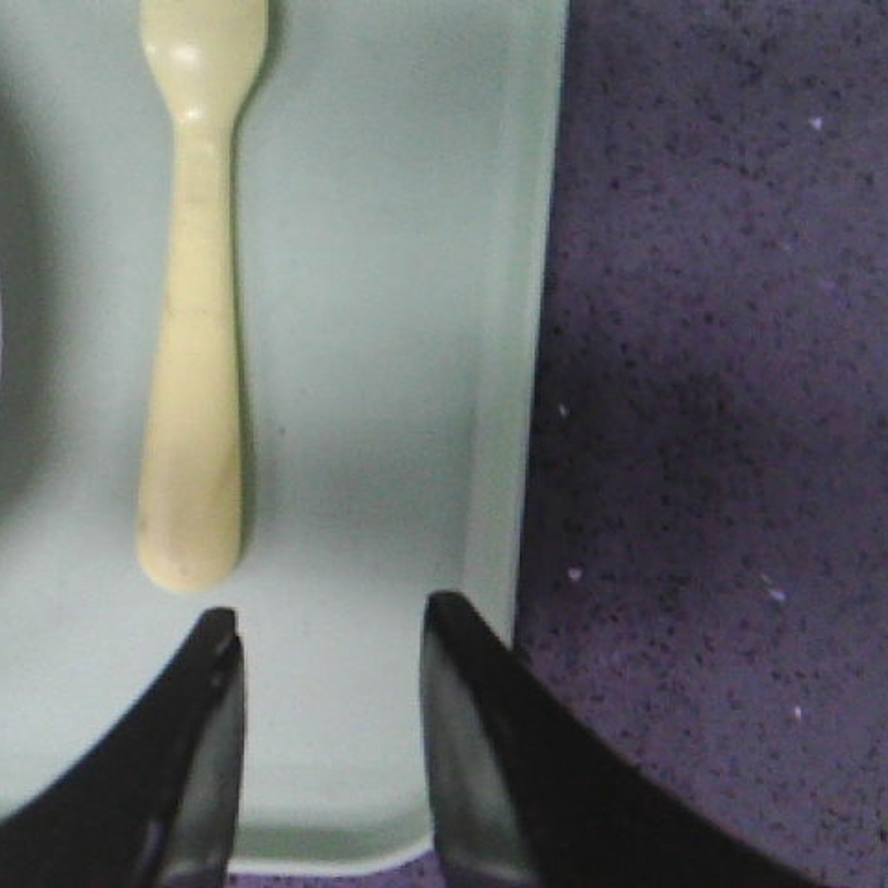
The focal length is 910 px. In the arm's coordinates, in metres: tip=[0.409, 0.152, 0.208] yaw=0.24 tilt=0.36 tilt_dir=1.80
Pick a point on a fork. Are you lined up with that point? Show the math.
Fork: at (206, 45)
Going straight down, the gripper lands at: (348, 565)
Offset right in the image ≈ -0.028 m
Offset up in the image ≈ 0.114 m
Image right, in the arm's axes = (cos(yaw), sin(yaw)) = (cos(0.24), sin(0.24)) = (0.971, 0.238)
Image up, in the arm's axes = (-sin(yaw), cos(yaw)) = (-0.238, 0.971)
Move = offset right × image right + offset up × image up = -0.028 × (0.971, 0.238) + 0.114 × (-0.238, 0.971) = (-0.054, 0.104) m
Target = tip + move = (0.409, 0.152) + (-0.054, 0.104) = (0.355, 0.256) m
Distance to move = √((-0.054)² + 0.104²) = 0.117 m
Lined up (within 0.02 m)? 0.117 ≥ 0.02, so no
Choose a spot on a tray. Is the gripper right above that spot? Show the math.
Tray: at (394, 156)
Going straight down, the gripper lands at: (348, 565)
Offset right in the image ≈ 0.013 m
Offset up in the image ≈ 0.092 m
Image right, in the arm's axes = (cos(yaw), sin(yaw)) = (cos(0.24), sin(0.24)) = (0.971, 0.238)
Image up, in the arm's axes = (-sin(yaw), cos(yaw)) = (-0.238, 0.971)
Move = offset right × image right + offset up × image up = 0.013 × (0.971, 0.238) + 0.092 × (-0.238, 0.971) = (-0.009, 0.092) m
Target = tip + move = (0.409, 0.152) + (-0.009, 0.092) = (0.400, 0.244) m
Distance to move = √((-0.009)² + 0.092²) = 0.092 m
Lined up (within 0.02 m)? 0.092 ≥ 0.02, so no
